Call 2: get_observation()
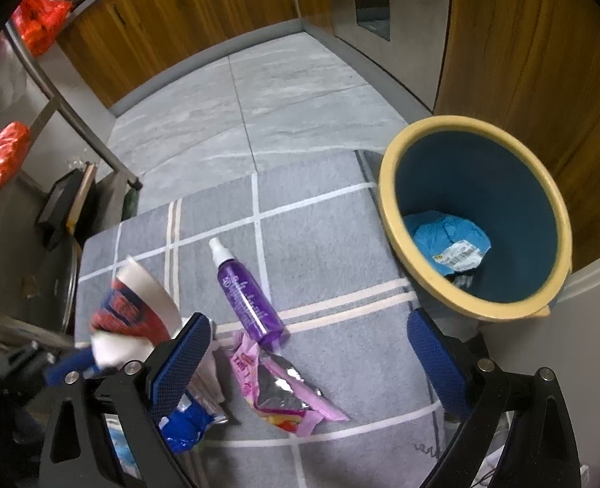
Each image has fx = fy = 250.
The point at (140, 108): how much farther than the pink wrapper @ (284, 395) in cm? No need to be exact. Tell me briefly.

Roughly 86 centimetres farther from the camera.

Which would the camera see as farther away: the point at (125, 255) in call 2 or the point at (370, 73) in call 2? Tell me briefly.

The more distant is the point at (370, 73) in call 2.

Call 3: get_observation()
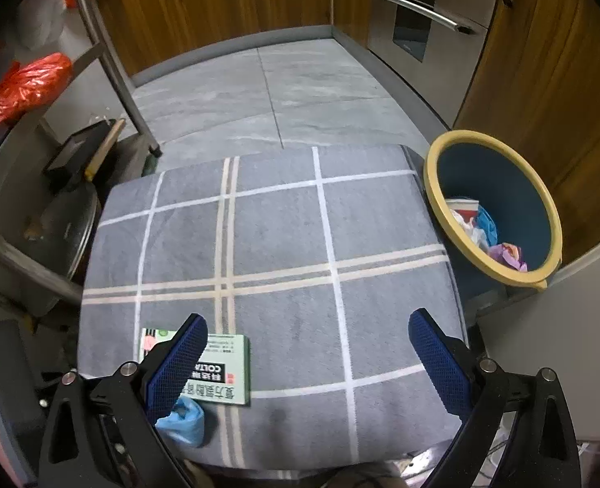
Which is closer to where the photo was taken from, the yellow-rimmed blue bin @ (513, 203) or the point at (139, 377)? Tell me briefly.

It's the point at (139, 377).

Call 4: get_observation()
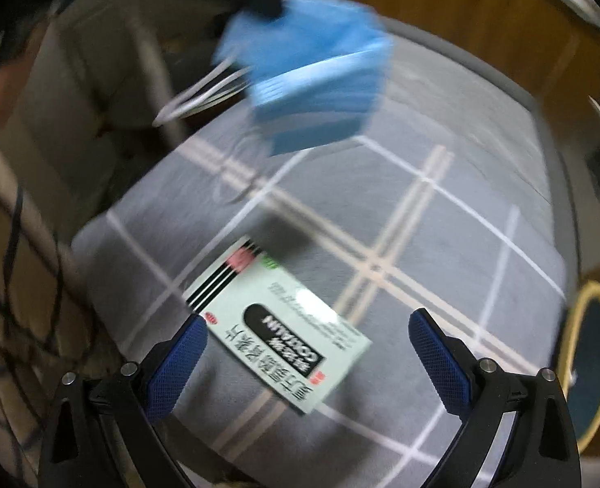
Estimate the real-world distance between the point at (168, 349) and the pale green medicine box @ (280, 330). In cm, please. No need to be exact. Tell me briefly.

10 centimetres or so.

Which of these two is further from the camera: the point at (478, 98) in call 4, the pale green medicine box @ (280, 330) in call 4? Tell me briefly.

The point at (478, 98) in call 4 is more distant.

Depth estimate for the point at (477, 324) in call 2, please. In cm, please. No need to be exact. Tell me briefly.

Around 37 centimetres.

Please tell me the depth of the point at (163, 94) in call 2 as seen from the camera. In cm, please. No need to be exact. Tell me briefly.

About 101 centimetres.

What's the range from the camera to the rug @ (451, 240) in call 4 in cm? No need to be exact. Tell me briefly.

Around 22 centimetres.

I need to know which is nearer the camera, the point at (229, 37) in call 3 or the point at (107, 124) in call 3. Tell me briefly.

The point at (107, 124) in call 3 is nearer the lens.

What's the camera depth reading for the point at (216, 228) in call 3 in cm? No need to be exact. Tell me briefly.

Somewhere near 30 centimetres.

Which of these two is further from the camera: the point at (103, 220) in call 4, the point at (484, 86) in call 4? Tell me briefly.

The point at (484, 86) in call 4, it's more distant.

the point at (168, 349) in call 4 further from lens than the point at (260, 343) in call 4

No.

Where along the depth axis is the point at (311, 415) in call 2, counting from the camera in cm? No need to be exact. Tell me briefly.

That's 17 centimetres.

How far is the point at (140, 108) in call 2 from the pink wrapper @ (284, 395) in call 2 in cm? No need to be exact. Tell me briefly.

That's roughly 148 centimetres.

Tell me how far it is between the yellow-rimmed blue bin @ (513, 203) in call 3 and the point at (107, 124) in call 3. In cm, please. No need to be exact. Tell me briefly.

Looks like 92 centimetres.

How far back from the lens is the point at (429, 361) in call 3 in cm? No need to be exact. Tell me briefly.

Its depth is about 8 centimetres.

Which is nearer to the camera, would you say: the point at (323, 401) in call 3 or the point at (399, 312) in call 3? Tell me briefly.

It looks like the point at (323, 401) in call 3 is nearer.

